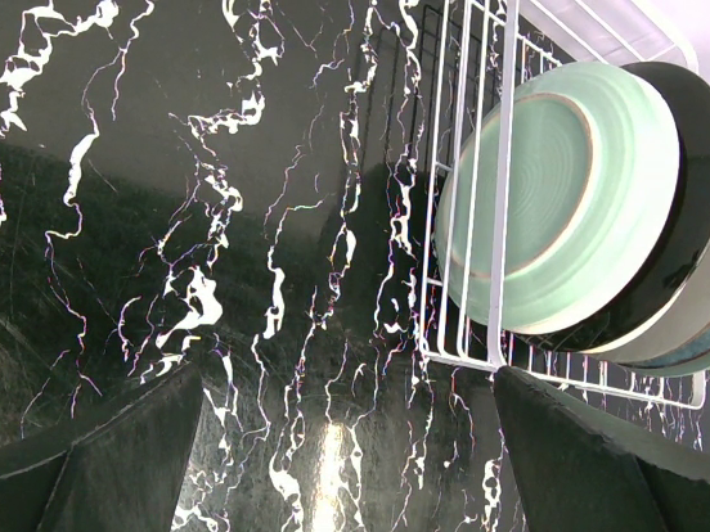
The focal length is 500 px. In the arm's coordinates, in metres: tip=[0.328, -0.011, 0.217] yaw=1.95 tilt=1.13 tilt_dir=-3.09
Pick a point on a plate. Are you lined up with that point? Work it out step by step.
Plate: at (594, 157)
Going straight down, the gripper lands at: (170, 383)
Gap right in the picture: about 0.198 m
Gap up in the picture: about 0.140 m
Picture right, in the arm's axes = (cos(yaw), sin(yaw)) = (cos(1.95), sin(1.95)) = (-0.370, 0.929)
Picture up, in the arm's axes = (-sin(yaw), cos(yaw)) = (-0.929, -0.370)
Move = gap right * picture right + gap up * picture up = 0.198 * (-0.370, 0.929) + 0.140 * (-0.929, -0.370) = (-0.203, 0.132) m
New position = tip + move = (0.328, -0.011) + (-0.203, 0.132) = (0.125, 0.121) m
Distance to move = sqrt((-0.203)^2 + 0.132^2) = 0.242 m
Lined up (within 0.02 m)? 0.242 >= 0.02, so no
